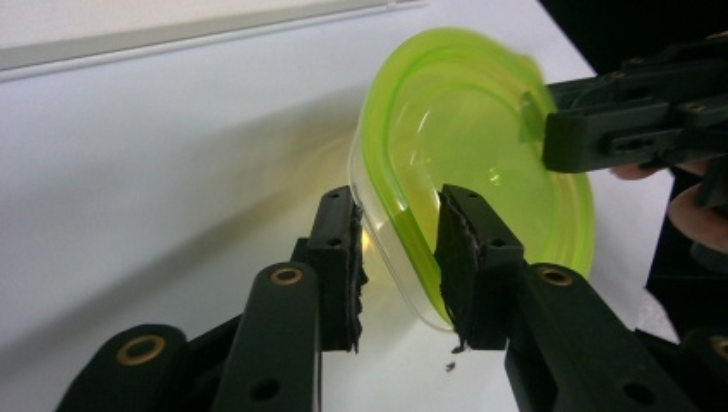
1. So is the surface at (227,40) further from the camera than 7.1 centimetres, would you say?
yes
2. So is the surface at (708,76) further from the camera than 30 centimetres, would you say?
no
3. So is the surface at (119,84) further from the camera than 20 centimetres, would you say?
no
